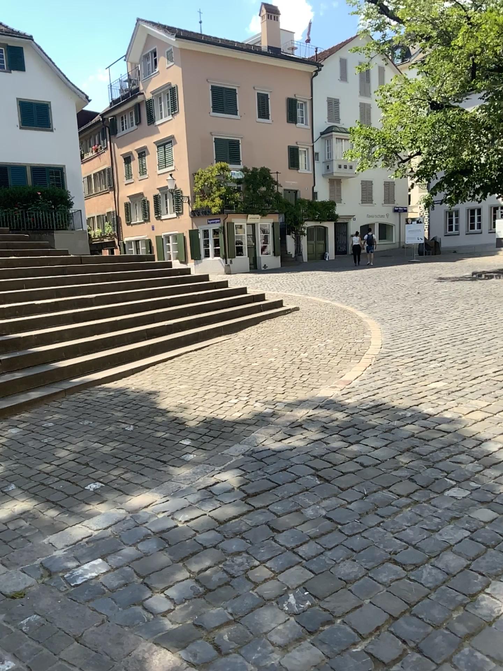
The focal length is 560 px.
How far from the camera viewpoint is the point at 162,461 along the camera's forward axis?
12.8 ft

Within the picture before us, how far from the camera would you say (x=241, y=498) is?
3281 millimetres

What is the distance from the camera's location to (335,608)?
2275 millimetres

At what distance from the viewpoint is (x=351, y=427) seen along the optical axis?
4.40m

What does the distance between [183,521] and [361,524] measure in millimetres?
949

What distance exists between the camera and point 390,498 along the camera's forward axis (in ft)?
10.4

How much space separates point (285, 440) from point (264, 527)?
1.30 m

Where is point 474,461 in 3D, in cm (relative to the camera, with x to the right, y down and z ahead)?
(143, 82, 360)

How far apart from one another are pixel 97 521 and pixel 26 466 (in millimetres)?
1052

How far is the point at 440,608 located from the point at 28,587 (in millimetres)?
1772

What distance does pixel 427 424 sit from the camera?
433 cm

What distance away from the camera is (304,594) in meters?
2.36

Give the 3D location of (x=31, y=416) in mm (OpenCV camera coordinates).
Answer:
(-1921, 723, 4867)

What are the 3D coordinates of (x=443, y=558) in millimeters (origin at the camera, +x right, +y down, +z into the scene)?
(873, 1031, 2570)

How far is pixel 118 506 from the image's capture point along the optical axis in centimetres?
327

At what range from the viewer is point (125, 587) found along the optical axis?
97.4 inches
